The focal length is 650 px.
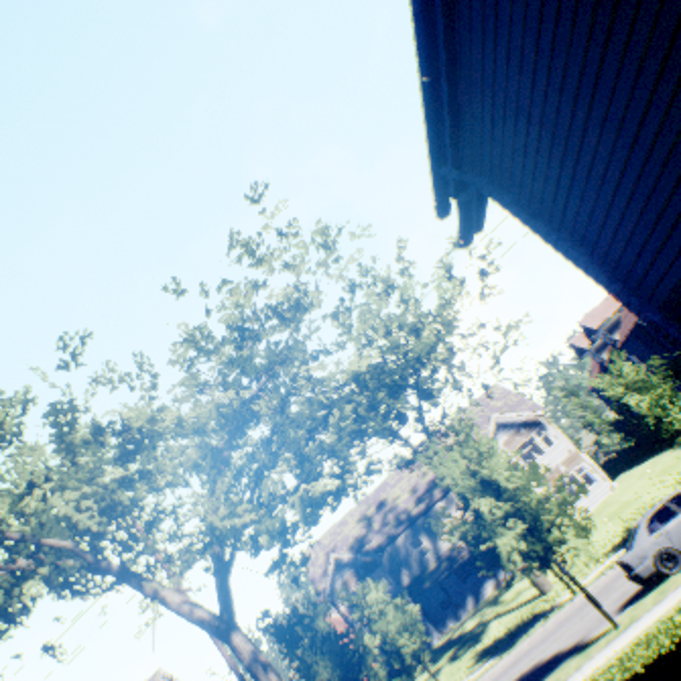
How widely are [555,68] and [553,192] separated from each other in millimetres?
1900

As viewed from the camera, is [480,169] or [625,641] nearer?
[480,169]

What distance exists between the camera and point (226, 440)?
1483 cm

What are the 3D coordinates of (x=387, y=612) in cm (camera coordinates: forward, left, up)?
(2933, -203, -1253)

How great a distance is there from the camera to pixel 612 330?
51972mm

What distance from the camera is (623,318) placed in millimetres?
50640

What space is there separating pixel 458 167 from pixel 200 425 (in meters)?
7.74

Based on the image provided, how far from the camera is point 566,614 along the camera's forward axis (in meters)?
26.8

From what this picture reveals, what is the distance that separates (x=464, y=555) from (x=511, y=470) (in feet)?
88.8

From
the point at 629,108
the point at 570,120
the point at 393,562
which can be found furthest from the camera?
the point at 393,562

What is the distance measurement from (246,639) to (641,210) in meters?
9.89

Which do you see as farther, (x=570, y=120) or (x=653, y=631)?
(x=653, y=631)

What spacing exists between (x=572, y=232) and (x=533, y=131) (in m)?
1.54

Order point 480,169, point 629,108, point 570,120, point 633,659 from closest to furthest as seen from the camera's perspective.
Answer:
point 629,108 < point 570,120 < point 480,169 < point 633,659

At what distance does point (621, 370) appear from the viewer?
3059 cm

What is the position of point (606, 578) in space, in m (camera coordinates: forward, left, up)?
(27.53, -10.74, -9.87)

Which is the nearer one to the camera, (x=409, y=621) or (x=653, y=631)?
(x=653, y=631)

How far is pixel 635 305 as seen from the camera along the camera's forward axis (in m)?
8.53

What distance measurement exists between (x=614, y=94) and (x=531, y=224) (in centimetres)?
317

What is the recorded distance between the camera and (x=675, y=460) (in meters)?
38.9

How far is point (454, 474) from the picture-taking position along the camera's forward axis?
20.4 meters

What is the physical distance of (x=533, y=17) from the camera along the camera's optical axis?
6.13 metres

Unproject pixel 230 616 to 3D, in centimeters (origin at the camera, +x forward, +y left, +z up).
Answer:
(1230, 220, -549)
